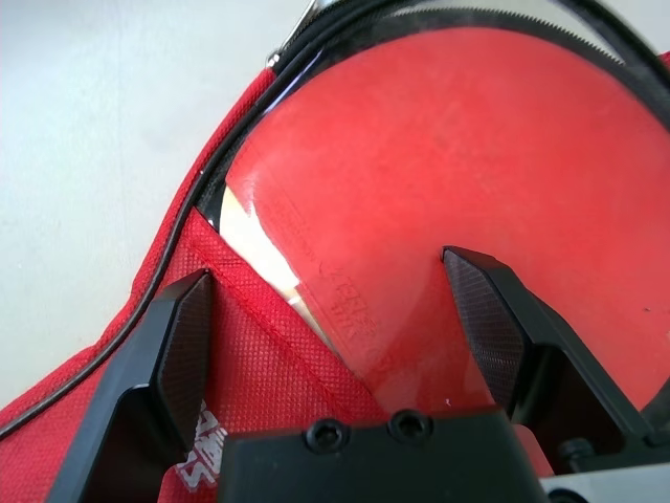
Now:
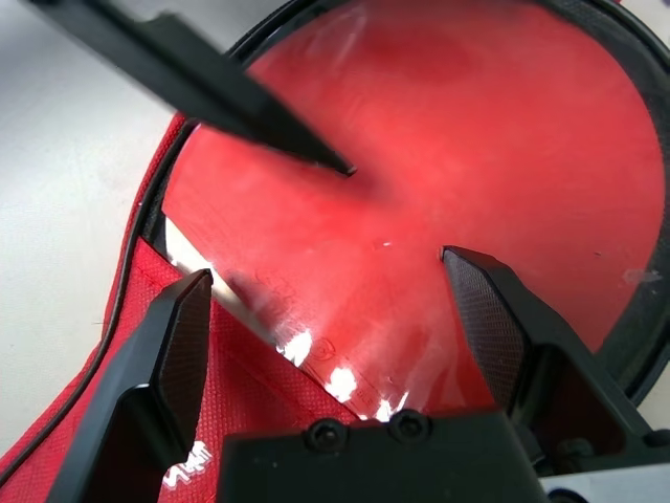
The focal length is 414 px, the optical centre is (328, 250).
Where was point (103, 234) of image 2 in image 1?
[145, 213]
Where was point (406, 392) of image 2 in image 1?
hidden
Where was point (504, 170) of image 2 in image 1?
[641, 251]
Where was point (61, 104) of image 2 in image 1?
[118, 48]
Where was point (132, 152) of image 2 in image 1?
[200, 126]
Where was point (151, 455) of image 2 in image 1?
on the gripper
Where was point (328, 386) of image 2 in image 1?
hidden
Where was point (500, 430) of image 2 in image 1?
on the gripper
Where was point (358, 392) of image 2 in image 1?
hidden
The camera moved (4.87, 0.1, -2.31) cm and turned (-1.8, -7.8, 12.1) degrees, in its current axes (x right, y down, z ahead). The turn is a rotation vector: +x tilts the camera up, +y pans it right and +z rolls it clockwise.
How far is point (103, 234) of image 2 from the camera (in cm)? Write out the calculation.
Same point in image 1: (145, 213)
Lens distortion: small
Corrected for the turn = (145, 213) rotated by (1.8, 7.8, -12.1) degrees = (204, 234)
Disparity in x = 204 - 103 = 101 px
Pixels from centre = 204 - 328 = -124 px
Depth = (focal length × move right - pixels from centre × move ahead) / disparity = (414 × 4.87 - (-124) × (-2.31)) / 101 = (2016.18 - 286.44) / 101 = 1729.74 / 101 = 17.1 cm
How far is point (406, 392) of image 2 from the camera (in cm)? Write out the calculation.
Same point in image 1: hidden, so can't triangulate
Depth by eye ≈ 12.5 cm
